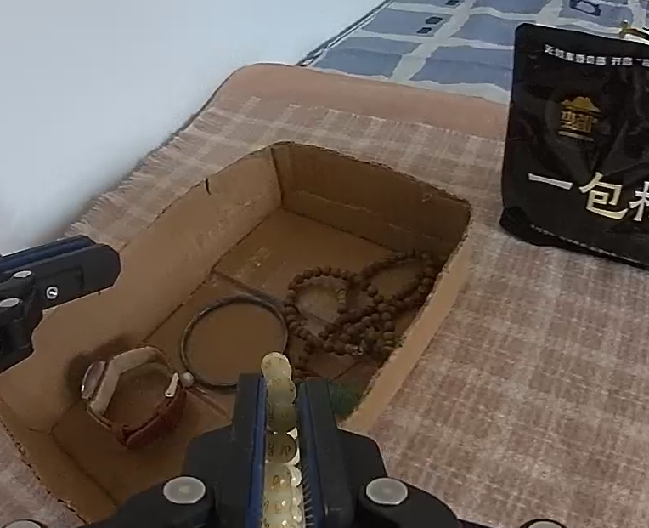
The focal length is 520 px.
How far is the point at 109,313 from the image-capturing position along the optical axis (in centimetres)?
30.2

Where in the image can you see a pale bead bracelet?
[281, 461]

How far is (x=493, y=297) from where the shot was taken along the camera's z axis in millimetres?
326

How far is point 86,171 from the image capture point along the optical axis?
0.447m

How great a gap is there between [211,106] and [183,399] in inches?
14.37

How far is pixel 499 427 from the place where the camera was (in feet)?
0.861

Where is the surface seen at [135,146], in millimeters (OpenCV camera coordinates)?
(-189, -118, 494)

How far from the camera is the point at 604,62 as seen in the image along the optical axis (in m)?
0.268

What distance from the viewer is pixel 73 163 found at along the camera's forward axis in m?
0.433

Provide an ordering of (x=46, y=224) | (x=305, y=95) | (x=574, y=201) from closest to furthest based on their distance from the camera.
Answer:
(x=574, y=201) < (x=46, y=224) < (x=305, y=95)

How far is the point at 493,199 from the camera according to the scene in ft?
1.295

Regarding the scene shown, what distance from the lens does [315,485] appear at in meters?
0.080

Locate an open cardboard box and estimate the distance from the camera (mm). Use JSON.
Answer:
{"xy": [438, 291], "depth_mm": 262}

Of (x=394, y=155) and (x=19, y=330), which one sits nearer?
(x=19, y=330)

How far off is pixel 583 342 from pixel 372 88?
357 mm

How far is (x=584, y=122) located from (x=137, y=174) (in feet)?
1.271

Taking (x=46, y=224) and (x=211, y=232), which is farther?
(x=46, y=224)

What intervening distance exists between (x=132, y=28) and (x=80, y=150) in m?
0.130

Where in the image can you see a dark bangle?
(234, 342)

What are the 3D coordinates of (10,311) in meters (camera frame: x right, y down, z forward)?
(-0.095, 0.015, 0.138)

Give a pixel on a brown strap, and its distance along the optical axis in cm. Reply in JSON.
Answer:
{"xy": [132, 401], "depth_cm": 29.2}
